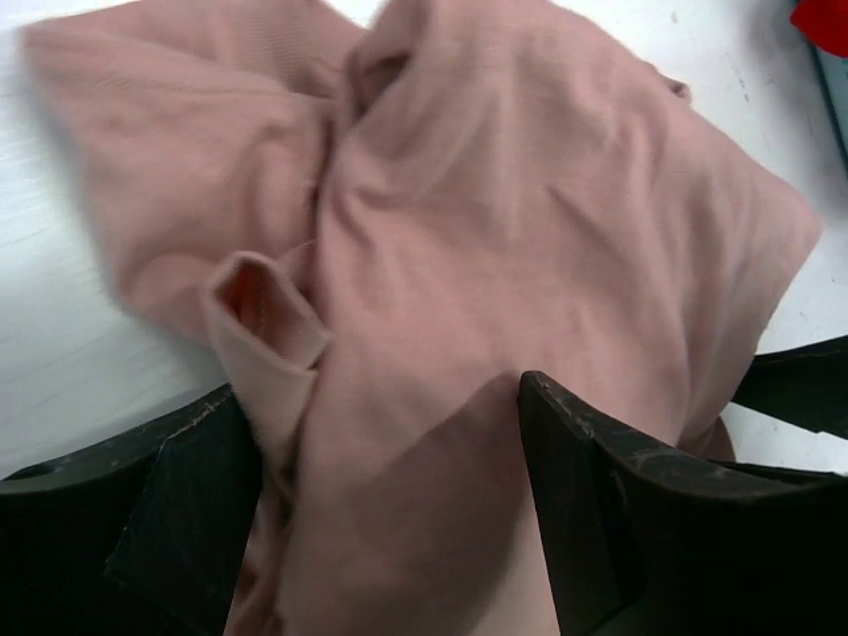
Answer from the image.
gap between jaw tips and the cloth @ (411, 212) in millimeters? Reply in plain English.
I estimate 50 millimeters.
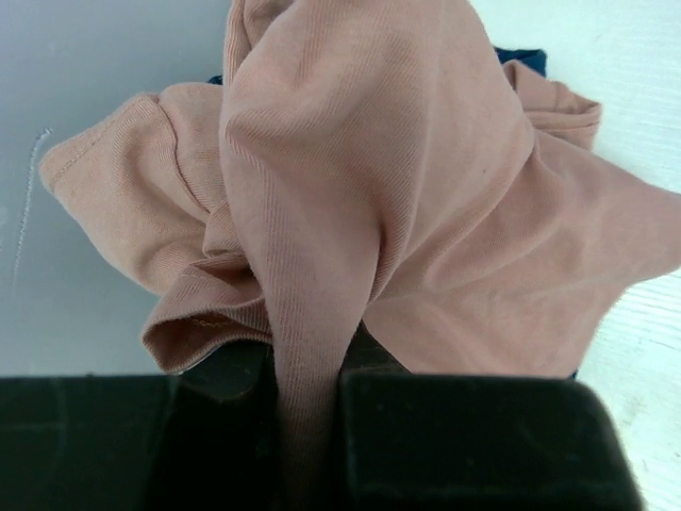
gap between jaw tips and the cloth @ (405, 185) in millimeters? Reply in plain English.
I estimate 54 millimeters.
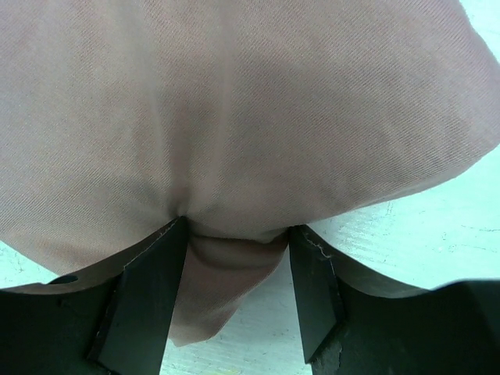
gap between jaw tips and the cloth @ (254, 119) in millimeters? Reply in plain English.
I estimate 54 millimeters.
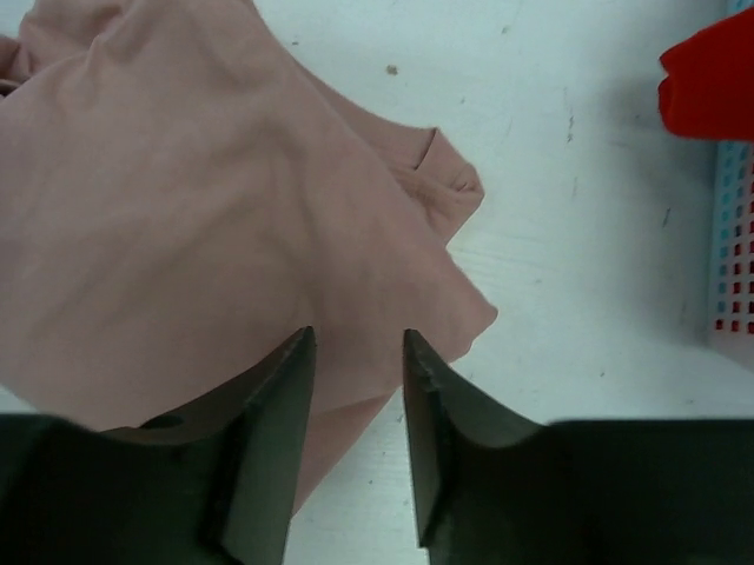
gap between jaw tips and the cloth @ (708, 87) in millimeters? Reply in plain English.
I estimate 197 millimeters.
